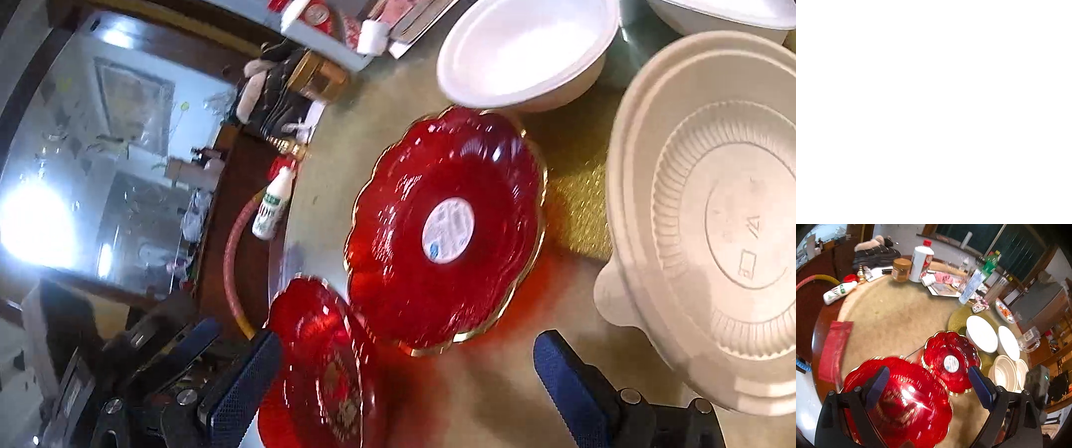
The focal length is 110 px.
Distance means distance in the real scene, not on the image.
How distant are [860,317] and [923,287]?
11.43 inches

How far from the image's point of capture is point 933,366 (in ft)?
0.78

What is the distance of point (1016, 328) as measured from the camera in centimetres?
57.8

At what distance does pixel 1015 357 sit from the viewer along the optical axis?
303mm

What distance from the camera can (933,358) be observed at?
0.807 ft

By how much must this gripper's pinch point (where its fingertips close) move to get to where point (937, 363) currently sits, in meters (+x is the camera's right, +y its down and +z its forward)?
(0.021, 0.030, 0.118)

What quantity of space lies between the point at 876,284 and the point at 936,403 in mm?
455

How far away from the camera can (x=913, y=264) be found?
33.3cm

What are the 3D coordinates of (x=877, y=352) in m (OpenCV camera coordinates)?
(-0.132, 0.039, 0.248)

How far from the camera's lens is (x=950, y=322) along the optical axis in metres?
0.35

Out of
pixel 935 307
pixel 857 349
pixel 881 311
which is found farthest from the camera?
pixel 935 307

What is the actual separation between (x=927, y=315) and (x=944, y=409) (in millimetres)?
289

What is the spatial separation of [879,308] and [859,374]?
232mm

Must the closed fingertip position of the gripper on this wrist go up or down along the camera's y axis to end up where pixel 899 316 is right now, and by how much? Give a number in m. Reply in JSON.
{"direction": "up", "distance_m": 0.100}

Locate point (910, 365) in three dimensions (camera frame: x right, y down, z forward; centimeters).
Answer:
(-3.2, 5.1, 18.3)

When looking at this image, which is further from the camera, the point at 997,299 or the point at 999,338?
the point at 997,299

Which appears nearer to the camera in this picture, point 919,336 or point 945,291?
point 919,336

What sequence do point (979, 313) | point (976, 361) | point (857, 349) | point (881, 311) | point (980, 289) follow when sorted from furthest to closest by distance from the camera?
point (980, 289) > point (979, 313) > point (881, 311) > point (976, 361) > point (857, 349)

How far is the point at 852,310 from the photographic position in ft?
0.89

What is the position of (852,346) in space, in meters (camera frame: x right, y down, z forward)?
(-0.202, 0.025, 0.229)

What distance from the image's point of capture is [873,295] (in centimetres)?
32.9

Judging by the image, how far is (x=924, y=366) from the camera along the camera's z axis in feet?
0.70

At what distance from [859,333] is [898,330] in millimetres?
114

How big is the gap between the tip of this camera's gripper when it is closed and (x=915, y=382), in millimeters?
69

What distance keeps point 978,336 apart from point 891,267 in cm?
50.7

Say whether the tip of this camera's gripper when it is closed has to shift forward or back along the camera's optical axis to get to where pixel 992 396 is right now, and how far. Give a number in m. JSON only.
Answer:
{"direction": "back", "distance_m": 0.067}

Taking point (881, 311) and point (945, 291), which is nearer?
point (881, 311)
